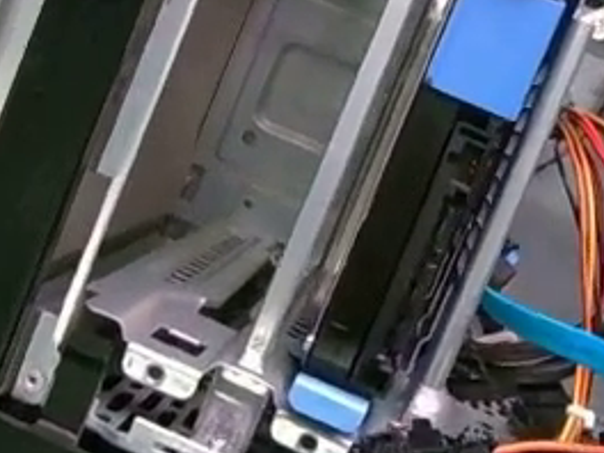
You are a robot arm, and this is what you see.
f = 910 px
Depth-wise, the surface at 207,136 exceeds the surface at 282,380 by 5.8 in.
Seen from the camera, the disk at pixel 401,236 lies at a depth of 7.7 in.
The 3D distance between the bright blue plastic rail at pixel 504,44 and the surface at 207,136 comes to 7.3 in.
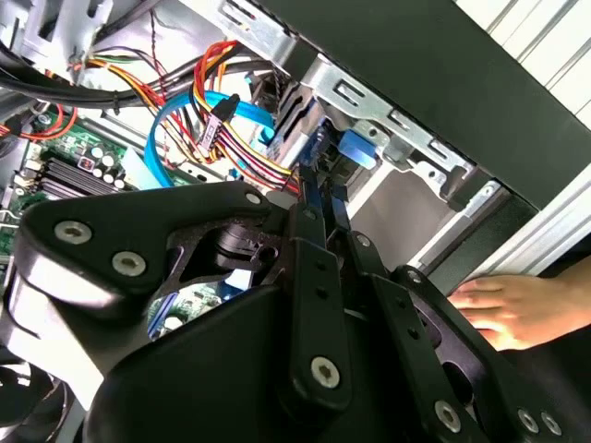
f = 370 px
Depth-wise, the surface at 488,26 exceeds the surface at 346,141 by 5.1 in.
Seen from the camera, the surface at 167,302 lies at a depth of 15.1 in.
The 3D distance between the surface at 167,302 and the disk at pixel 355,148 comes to 12.0 in.
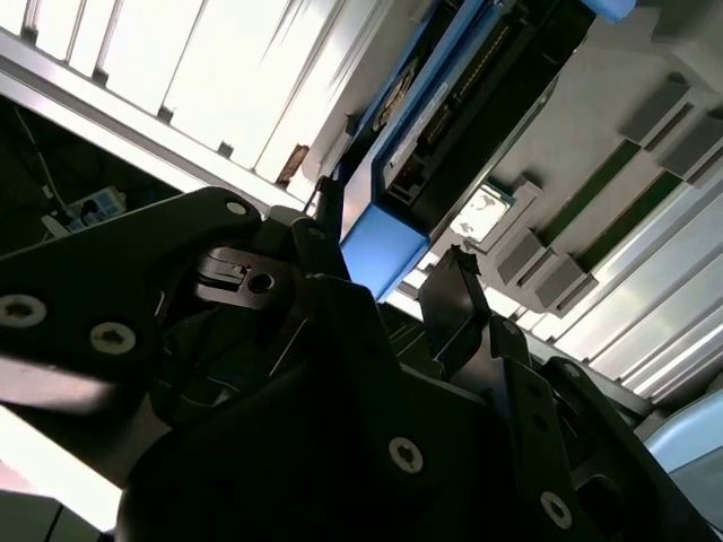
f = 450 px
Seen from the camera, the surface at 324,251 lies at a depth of 4.2 in.
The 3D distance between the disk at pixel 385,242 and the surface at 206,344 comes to 51.9 in.
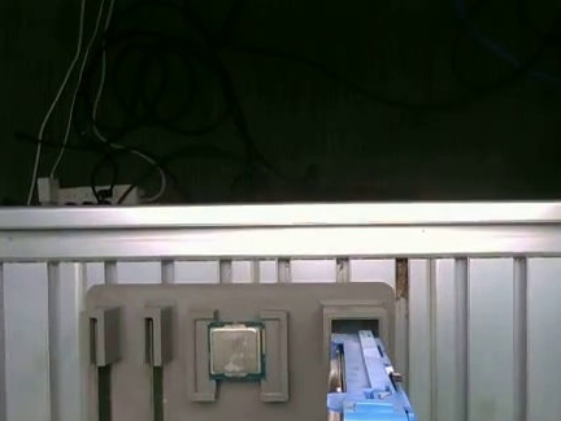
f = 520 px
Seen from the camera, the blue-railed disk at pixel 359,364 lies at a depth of 7.6 in.
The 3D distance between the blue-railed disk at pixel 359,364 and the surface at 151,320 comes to 7.0 in.
